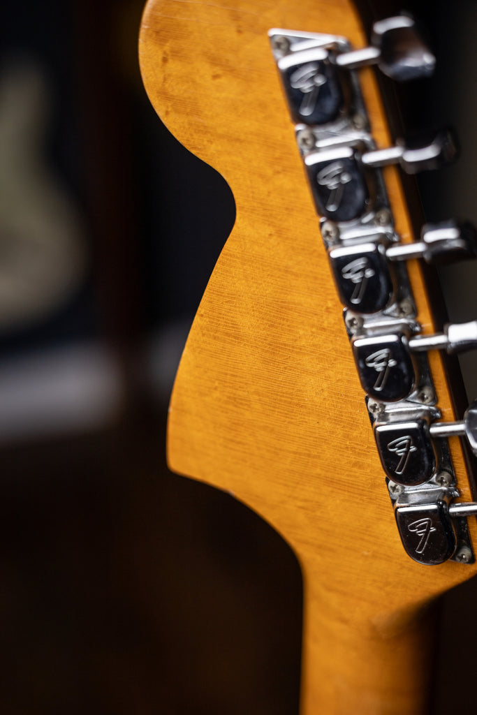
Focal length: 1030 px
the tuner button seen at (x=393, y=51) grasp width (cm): 1.5
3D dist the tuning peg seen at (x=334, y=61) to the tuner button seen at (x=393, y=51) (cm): 1.6
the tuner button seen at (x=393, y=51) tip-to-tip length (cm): 2.3
